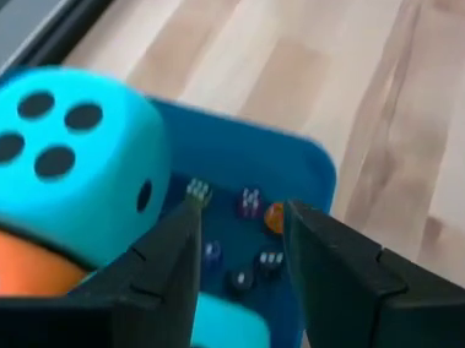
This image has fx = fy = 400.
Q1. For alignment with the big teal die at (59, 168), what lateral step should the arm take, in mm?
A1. Around 72 mm left.

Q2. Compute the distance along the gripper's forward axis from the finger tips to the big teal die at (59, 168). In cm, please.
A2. Something like 5.3 cm.

